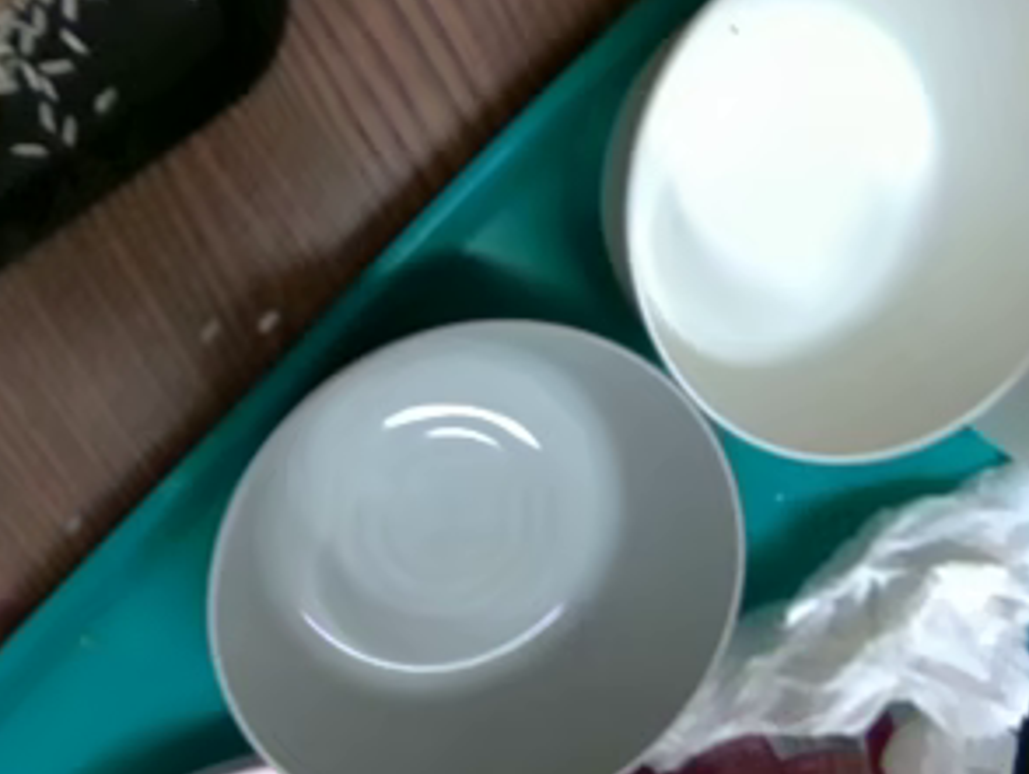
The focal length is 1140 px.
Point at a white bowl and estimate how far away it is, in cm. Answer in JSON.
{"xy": [477, 579], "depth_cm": 29.4}
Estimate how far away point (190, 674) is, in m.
0.282
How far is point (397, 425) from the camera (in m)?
0.277
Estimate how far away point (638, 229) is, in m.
0.236
